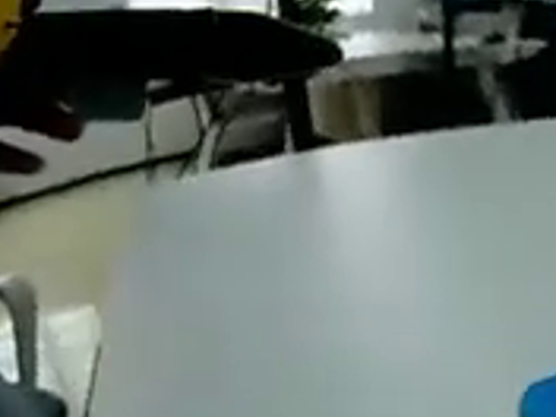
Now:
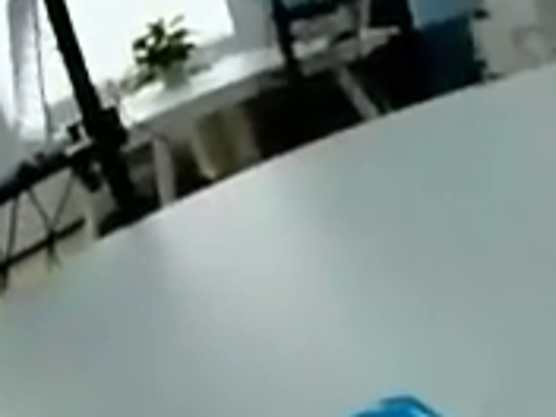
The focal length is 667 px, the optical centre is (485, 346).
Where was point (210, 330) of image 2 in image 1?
[465, 248]
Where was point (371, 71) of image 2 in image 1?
[510, 78]
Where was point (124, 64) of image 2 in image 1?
hidden
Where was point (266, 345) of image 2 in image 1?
[536, 272]
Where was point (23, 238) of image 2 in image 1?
[121, 155]
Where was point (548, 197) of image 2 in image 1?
out of view
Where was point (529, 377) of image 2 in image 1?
out of view
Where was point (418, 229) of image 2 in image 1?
out of view
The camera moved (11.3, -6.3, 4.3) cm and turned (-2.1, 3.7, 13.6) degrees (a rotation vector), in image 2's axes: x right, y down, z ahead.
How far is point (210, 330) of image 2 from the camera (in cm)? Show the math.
Match in image 1: (465, 248)
Lens distortion: too large to triangulate
Depth by eye ≈ 39.0 cm
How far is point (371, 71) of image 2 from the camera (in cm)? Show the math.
Match in image 1: (510, 78)
Lens distortion: too large to triangulate
Depth by eye ≈ 214.8 cm
